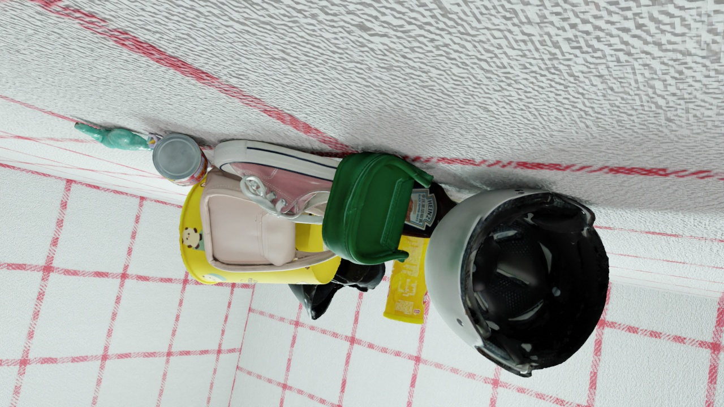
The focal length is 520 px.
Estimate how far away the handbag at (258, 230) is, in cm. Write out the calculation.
Edges: (212, 168), (329, 260)
Actual size across the line of sight ≈ 23.6 cm
Size in the image = √((329 - 212)² + (260 - 168)²) = 149 px
Distance = focal length · actual size / size in the image = 520 · 23.6 / 149 = 82.4 cm
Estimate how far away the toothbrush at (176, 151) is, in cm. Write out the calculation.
Edges: (152, 155), (206, 156)
Actual size across the line of sight ≈ 8.8 cm
Size in the image = √((206 - 152)² + (156 - 155)²) = 54 px
Distance = focal length · actual size / size in the image = 520 · 8.8 / 54 = 84.7 cm
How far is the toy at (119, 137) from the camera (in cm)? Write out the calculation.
Edges: (80, 131), (154, 141)
Actual size across the line of sight ≈ 11.2 cm
Size in the image = √((154 - 80)² + (141 - 131)²) = 75 px
Distance = focal length · actual size / size in the image = 520 · 11.2 / 75 = 77.7 cm
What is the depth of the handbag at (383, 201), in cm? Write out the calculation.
Edges: (390, 154), (354, 262)
Actual size across the line of sight ≈ 13.4 cm
Size in the image = √((390 - 354)² + (262 - 154)²) = 114 px
Distance = focal length · actual size / size in the image = 520 · 13.4 / 114 = 61.1 cm
